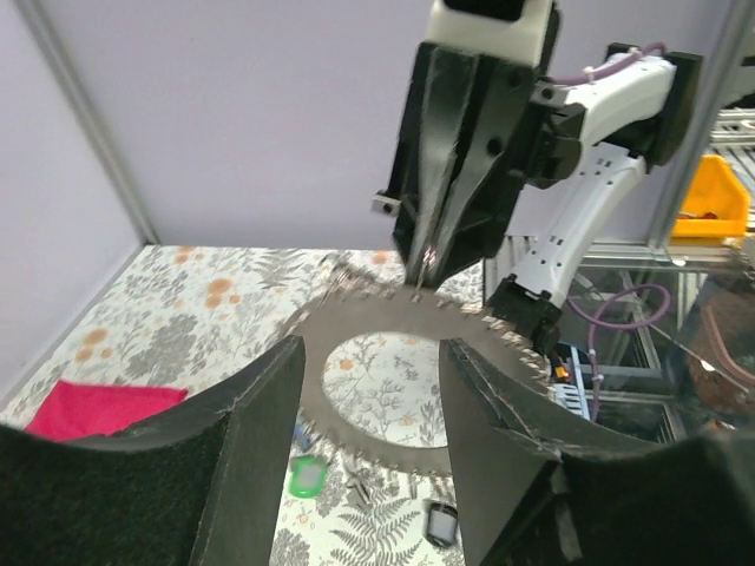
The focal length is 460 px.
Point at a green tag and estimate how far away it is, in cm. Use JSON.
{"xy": [310, 468], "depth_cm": 56.7}
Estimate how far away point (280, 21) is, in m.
0.69
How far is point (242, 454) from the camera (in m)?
0.09
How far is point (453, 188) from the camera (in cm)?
20.8
